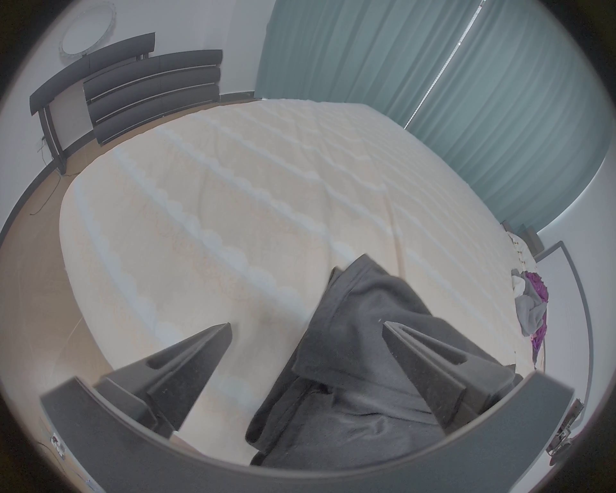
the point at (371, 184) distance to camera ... 0.258 m
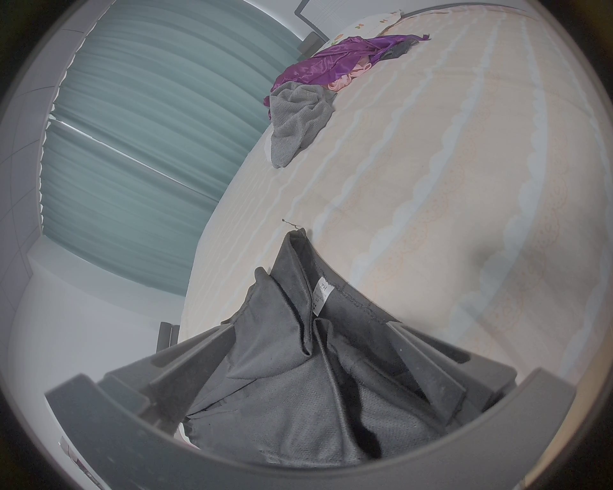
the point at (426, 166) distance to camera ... 0.114 m
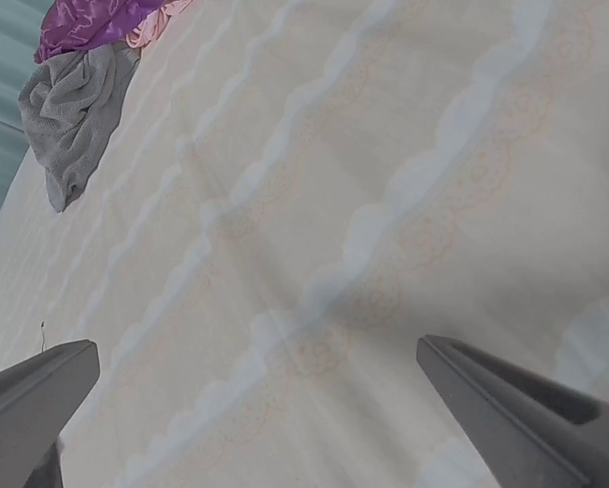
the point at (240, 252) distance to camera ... 0.173 m
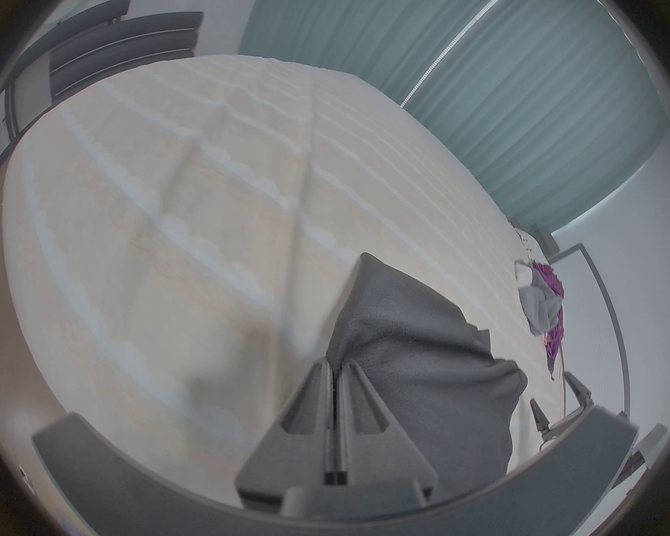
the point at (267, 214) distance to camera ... 0.137 m
